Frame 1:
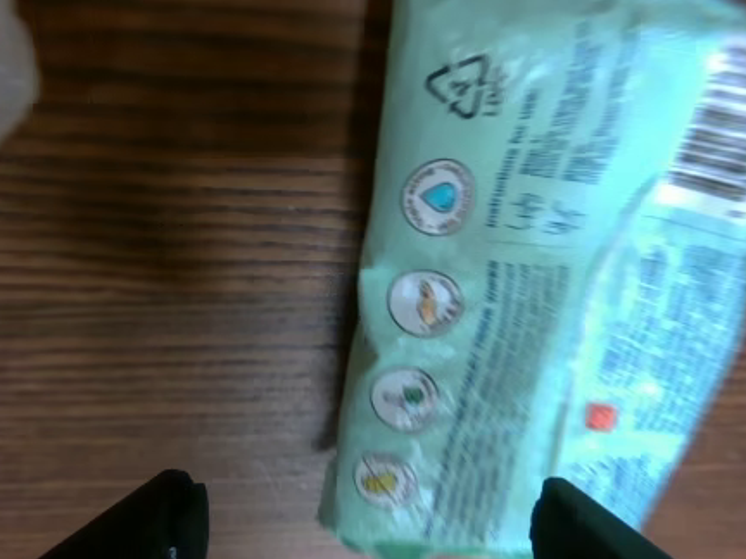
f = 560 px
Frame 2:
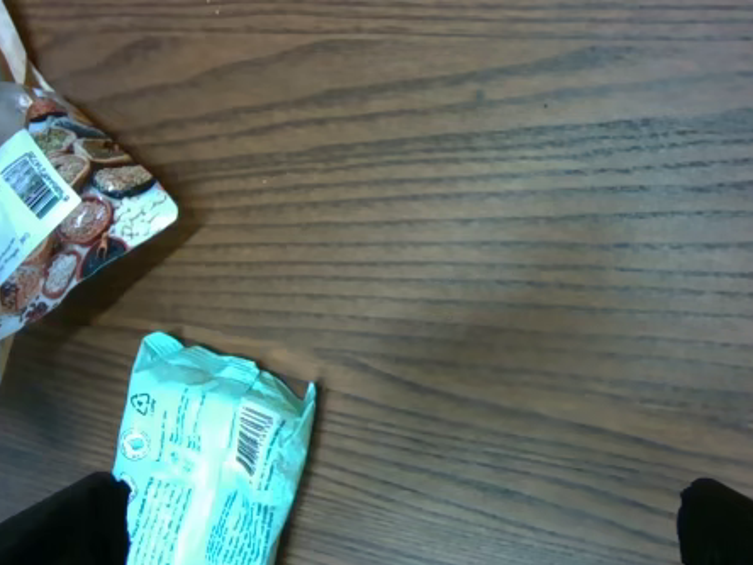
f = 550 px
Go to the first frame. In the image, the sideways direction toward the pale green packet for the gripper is right.
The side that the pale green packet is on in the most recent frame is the left.
